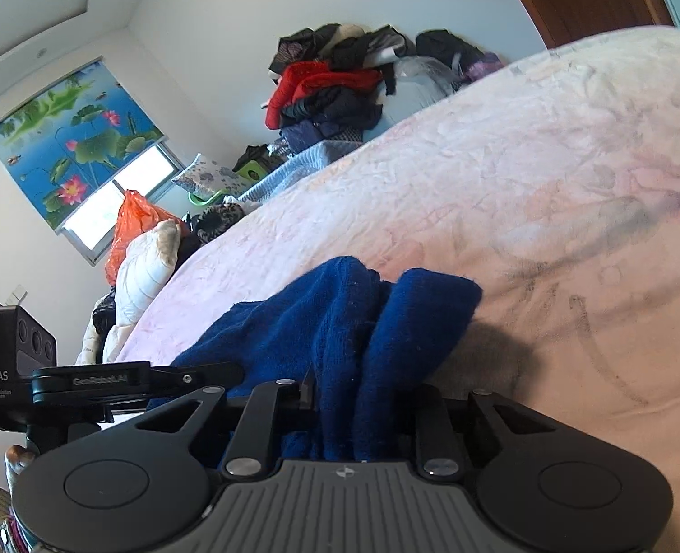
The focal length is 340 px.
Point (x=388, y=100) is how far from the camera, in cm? roughly 161.2 cm
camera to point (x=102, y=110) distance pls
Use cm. roughly 201.1 cm
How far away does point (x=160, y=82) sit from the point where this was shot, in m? roughly 2.435 m
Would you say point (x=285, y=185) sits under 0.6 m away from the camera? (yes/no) no
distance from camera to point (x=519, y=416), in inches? roughly 2.8 in
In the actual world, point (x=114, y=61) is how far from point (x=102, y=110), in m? roughly 0.593 m
